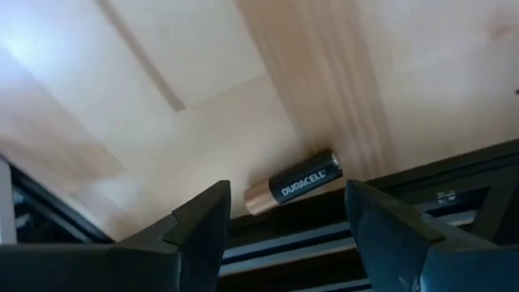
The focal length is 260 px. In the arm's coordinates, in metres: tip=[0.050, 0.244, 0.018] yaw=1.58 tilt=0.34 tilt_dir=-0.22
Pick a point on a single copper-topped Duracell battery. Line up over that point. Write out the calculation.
Single copper-topped Duracell battery: at (293, 182)
Going straight down, the gripper lands at: (289, 155)
Gap right in the picture ≈ 0.002 m
Gap up in the picture ≈ -0.008 m
Picture right, in the arm's axes = (cos(yaw), sin(yaw)) = (cos(1.58), sin(1.58)) = (-0.009, 1.000)
Picture up, in the arm's axes = (-sin(yaw), cos(yaw)) = (-1.000, -0.009)
Move = gap right × picture right + gap up × picture up = 0.002 × (-0.009, 1.000) + (-0.008) × (-1.000, -0.009) = (0.008, 0.002) m
Target = tip + move = (0.050, 0.244) + (0.008, 0.002) = (0.058, 0.246) m
Length of the move = √(0.008² + 0.002²) = 0.008 m
Already lined up (within 0.02 m)? 0.008 < 0.02, so yes
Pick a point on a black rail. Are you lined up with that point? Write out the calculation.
Black rail: at (466, 172)
Going straight down, the gripper lands at: (289, 155)
Gap right in the picture ≈ 0.079 m
Gap up in the picture ≈ 0.000 m
Picture right, in the arm's axes = (cos(yaw), sin(yaw)) = (cos(1.58), sin(1.58)) = (-0.009, 1.000)
Picture up, in the arm's axes = (-sin(yaw), cos(yaw)) = (-1.000, -0.009)
Move = gap right × picture right + gap up × picture up = 0.079 × (-0.009, 1.000) + 0.000 × (-1.000, -0.009) = (-0.001, 0.079) m
Target = tip + move = (0.050, 0.244) + (-0.001, 0.079) = (0.049, 0.323) m
Length of the move = √((-0.001)² + 0.079²) = 0.079 m
Lined up (within 0.02 m)? 0.079 ≥ 0.02, so no
